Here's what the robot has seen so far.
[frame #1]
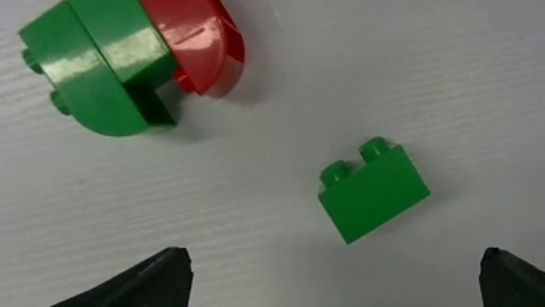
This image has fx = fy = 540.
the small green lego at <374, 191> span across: 0.8 inches
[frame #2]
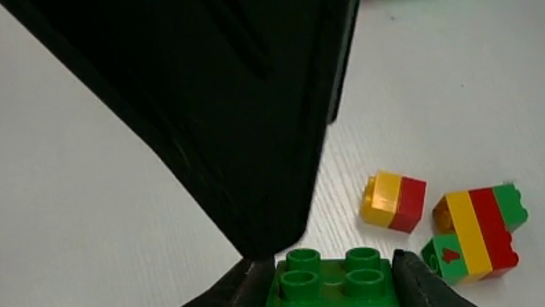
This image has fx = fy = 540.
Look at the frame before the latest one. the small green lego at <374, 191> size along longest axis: 1.2 inches
